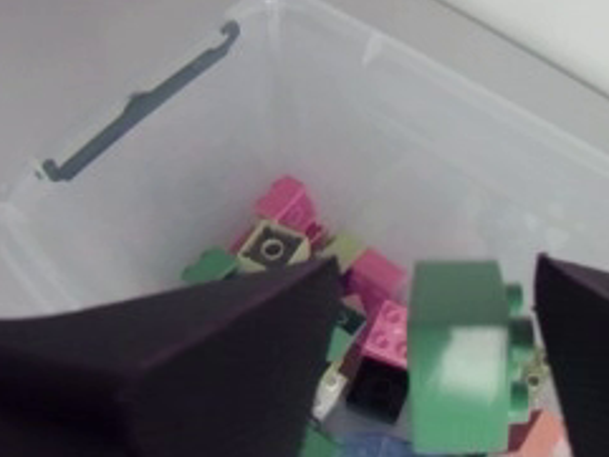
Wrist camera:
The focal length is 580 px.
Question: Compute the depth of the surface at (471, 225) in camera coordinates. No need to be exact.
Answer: About 29 centimeters

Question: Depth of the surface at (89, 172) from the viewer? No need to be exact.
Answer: About 25 centimeters

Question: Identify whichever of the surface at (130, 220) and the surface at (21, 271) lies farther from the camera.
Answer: The surface at (130, 220)

